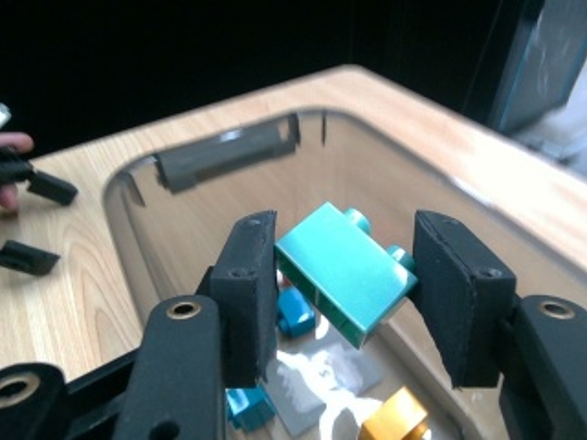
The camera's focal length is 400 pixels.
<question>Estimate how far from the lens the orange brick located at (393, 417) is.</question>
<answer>21.0 centimeters</answer>
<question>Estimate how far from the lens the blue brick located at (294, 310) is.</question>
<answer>28.1 centimeters</answer>
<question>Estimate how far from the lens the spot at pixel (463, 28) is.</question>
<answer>121.5 centimeters</answer>
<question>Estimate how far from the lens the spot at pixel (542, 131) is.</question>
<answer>170.2 centimeters</answer>
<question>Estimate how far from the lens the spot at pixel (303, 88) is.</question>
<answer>59.7 centimeters</answer>
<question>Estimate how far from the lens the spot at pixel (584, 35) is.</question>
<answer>154.4 centimeters</answer>
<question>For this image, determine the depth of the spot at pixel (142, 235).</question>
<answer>22.5 centimeters</answer>
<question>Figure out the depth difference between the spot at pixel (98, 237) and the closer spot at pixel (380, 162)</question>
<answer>12.4 centimeters</answer>
